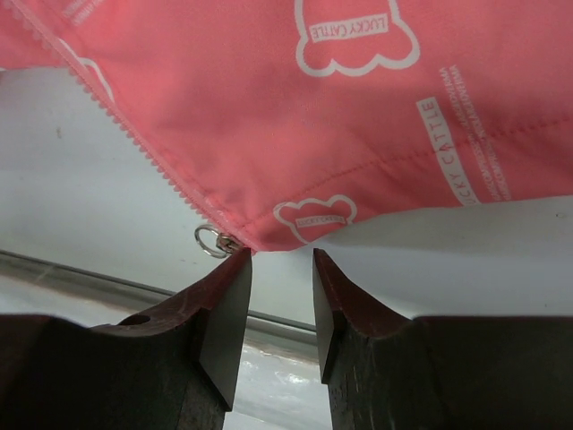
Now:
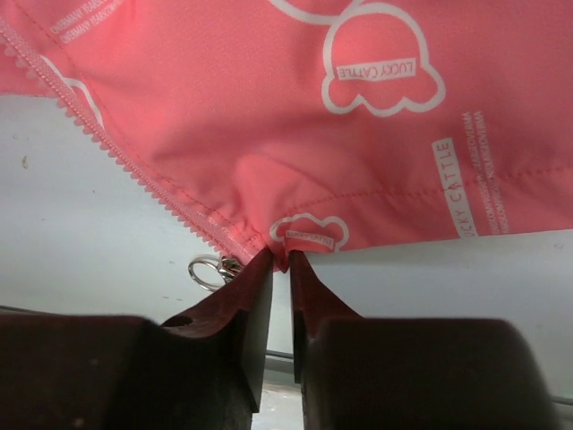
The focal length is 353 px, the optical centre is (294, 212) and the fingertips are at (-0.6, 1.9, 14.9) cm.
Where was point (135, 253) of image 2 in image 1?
[153, 218]
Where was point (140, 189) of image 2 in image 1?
[147, 162]
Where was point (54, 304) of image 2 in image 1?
[93, 262]
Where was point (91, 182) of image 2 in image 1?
[111, 153]
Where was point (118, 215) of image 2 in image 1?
[136, 184]
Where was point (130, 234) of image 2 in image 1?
[147, 200]
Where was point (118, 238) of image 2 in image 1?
[138, 204]
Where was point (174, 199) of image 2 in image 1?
[176, 174]
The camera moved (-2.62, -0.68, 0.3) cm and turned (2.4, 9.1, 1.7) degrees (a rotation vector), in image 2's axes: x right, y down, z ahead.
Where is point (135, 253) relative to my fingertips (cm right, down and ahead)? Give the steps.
In image 1: (153, 218)
Lens distortion: small
With the camera's turn undone = (153, 218) rotated by (-2.4, -9.1, -1.7) degrees = (83, 239)
Parallax in x = 83 - 135 = -52 px
Pixels from centre = 83 - 294 = -211 px
Depth = (focal length * move right - pixels from centre * move ahead) / parallax = (353 * (-2.62) - (-211) * 0.3) / (-52) = (-924.86 - (-63.3)) / (-52) = -861.56 / (-52) = 16.6 cm
Right of the camera = (x - centre x) * depth / focal length = (135 - 294) * 16.6 / 353 = -7.5 cm
Down from the camera = (y - centre y) * depth / focal length = (253 - 212) * 16.6 / 353 = 1.9 cm
Offset = (right, down, depth) - fingertips = (-7.5, 1.9, 16.6) - (-0.6, 1.9, 14.9) = (-6.9, 0.0, 1.7) cm
Would closing now pinch that exact spot? no
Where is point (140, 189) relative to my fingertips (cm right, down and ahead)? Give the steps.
In image 1: (147, 162)
Lens distortion: small
With the camera's turn undone = (147, 162) rotated by (-2.4, -9.1, -1.7) degrees = (76, 179)
Parallax in x = 76 - 140 = -64 px
Pixels from centre = 76 - 294 = -218 px
Depth = (focal length * move right - pixels from centre * move ahead) / parallax = (353 * (-2.62) - (-218) * 0.3) / (-64) = (-924.86 - (-65.4)) / (-64) = -859.46 / (-64) = 13.4 cm
Right of the camera = (x - centre x) * depth / focal length = (140 - 294) * 13.4 / 353 = -5.8 cm
Down from the camera = (y - centre y) * depth / focal length = (189 - 212) * 13.4 / 353 = -0.9 cm
Offset = (right, down, depth) - fingertips = (-5.8, -0.9, 13.4) - (-0.6, 1.9, 14.9) = (-5.2, -2.8, -1.5) cm
Would closing now pinch that exact spot? no
